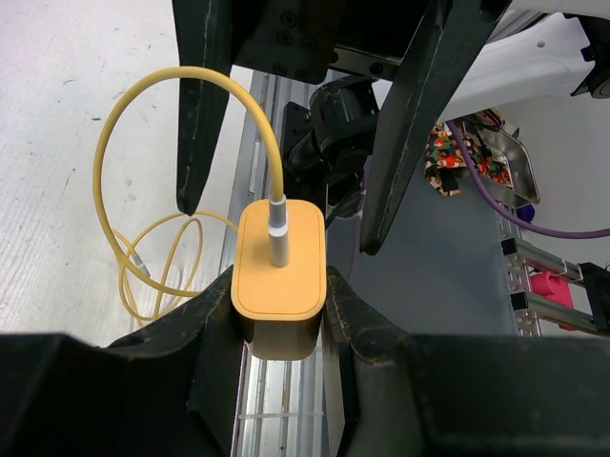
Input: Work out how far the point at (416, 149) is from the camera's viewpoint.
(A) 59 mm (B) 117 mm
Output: (B) 117 mm
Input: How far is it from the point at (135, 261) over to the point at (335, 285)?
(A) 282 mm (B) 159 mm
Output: (A) 282 mm
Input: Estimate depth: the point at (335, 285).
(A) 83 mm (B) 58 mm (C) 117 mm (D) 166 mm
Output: (C) 117 mm
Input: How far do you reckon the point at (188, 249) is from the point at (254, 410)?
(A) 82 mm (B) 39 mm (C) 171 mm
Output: (C) 171 mm
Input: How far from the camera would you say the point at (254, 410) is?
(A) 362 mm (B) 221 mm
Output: (A) 362 mm
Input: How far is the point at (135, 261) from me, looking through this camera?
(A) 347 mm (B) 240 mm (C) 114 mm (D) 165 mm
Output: (A) 347 mm
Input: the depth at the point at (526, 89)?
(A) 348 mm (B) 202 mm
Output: (A) 348 mm
